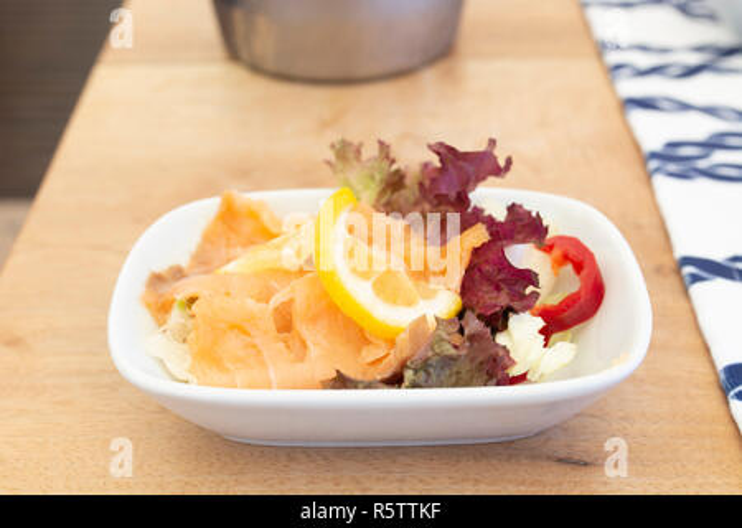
The range from the camera to the red lettuce leaf at pixel <454, 197> is 50.5cm.
Taking depth into account, the salad in bowl at pixel <378, 286> and the lemon slice at pixel <373, 284> are 0.2cm apart.
The 3D distance between the red lettuce leaf at pixel <454, 197> and the red bell pepper slice at pixel <581, 296> comes to 6.6cm.
The salad in bowl at pixel <378, 286> appears at a camera distance of 46.9cm.
The lemon slice at pixel <373, 284> sits 46.8cm from the camera.
